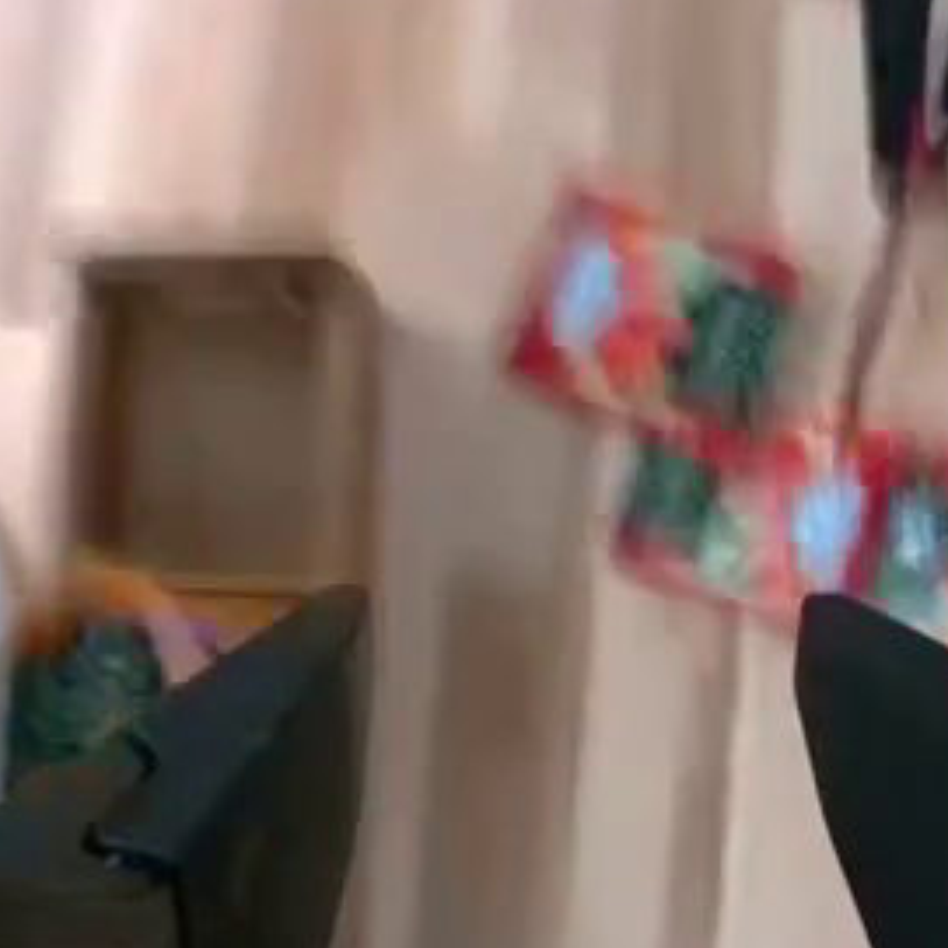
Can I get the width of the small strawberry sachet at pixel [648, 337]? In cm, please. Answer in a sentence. That'd be about 7.2 centimetres.
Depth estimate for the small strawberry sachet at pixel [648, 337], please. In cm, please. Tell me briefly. Estimated at 32.0 centimetres.
